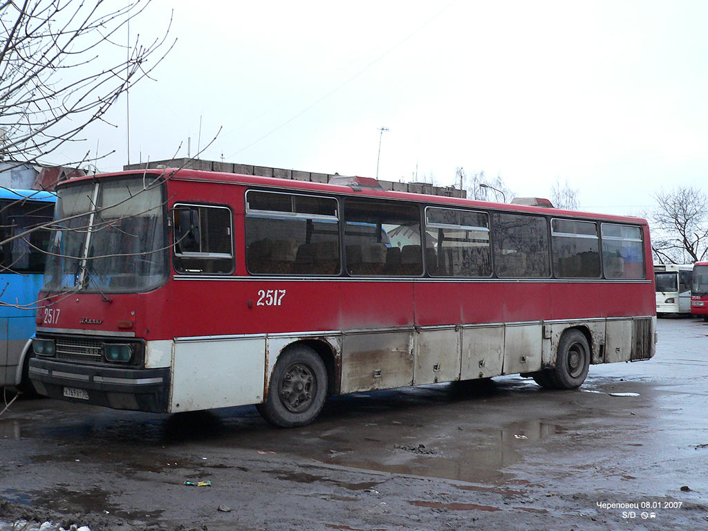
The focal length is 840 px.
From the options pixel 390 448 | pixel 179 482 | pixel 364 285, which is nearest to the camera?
pixel 179 482

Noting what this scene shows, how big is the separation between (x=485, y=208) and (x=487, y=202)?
18 centimetres

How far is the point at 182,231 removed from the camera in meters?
9.09

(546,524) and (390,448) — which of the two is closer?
(546,524)

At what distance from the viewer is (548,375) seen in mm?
14547

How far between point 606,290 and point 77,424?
31.5 feet

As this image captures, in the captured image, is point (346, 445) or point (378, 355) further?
point (378, 355)

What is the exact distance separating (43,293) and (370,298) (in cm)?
411

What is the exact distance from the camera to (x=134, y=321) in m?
8.84

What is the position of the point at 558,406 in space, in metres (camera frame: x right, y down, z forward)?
(3.06, 2.12, 12.54)

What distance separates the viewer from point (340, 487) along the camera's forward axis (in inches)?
287

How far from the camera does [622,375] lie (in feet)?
56.3

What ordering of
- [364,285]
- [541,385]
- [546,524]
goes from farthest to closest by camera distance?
[541,385] > [364,285] > [546,524]

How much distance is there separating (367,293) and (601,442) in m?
3.50

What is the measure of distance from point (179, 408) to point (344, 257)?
10.2ft

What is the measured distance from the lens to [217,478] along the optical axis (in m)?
7.54

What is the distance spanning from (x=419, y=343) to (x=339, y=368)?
5.20 feet

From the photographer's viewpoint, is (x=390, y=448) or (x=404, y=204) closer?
(x=390, y=448)

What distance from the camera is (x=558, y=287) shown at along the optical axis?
14336mm

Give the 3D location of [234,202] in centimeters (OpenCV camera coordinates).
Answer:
(-139, -73, 971)

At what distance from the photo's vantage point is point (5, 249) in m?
12.2

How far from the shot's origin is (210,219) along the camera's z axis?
9.48 meters

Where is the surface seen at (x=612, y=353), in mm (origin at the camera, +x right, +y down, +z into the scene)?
(4776, 1630, 15492)
